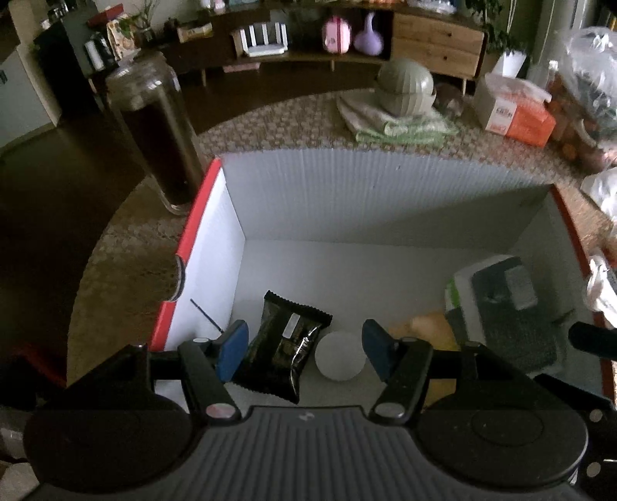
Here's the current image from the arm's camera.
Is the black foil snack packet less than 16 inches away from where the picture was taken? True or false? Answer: true
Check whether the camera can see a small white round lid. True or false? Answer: true
